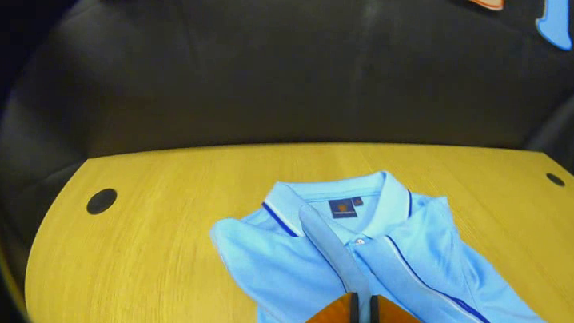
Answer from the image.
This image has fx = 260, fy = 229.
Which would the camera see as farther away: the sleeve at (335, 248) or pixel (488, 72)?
pixel (488, 72)
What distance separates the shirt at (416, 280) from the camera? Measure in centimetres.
~15.4 centimetres
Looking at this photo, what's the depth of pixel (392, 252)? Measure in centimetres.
~18.7 centimetres
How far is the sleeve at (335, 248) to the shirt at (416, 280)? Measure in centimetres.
~7.0 centimetres
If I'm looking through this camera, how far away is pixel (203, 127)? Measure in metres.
~0.391 metres
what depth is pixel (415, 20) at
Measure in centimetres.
~28.6 centimetres
